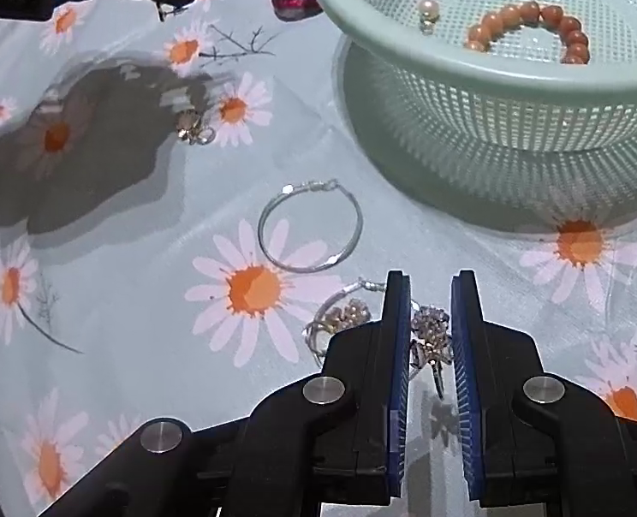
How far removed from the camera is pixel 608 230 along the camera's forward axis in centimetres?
18.6

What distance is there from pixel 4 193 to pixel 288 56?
0.667ft

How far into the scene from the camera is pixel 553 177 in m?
0.204

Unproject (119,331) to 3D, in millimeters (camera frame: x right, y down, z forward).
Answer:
(-90, 35, 224)

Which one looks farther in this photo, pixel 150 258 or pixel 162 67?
pixel 162 67

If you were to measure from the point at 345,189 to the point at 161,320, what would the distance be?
3.92 inches

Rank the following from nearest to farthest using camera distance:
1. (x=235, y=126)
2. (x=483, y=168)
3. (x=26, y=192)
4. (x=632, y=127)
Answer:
(x=632, y=127)
(x=483, y=168)
(x=235, y=126)
(x=26, y=192)

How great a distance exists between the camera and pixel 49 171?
28.8 centimetres

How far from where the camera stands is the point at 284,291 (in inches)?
8.45

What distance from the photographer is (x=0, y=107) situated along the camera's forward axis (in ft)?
1.131

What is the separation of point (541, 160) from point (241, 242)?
0.136 m

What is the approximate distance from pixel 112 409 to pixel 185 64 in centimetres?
20.0

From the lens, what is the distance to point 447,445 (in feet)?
0.558

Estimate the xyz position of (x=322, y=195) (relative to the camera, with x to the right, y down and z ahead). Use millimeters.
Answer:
(2, -28, 232)

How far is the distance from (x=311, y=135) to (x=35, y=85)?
23.8 cm

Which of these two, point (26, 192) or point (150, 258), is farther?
point (26, 192)

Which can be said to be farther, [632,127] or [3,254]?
[3,254]

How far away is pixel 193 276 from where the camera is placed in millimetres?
228

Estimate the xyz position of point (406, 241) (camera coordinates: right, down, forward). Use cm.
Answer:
(3.5, -0.7, 21.2)

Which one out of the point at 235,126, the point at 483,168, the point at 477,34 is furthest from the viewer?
the point at 235,126

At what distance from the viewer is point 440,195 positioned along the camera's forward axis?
0.217 metres

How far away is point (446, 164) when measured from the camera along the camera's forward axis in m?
0.222

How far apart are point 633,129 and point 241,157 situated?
0.179 meters
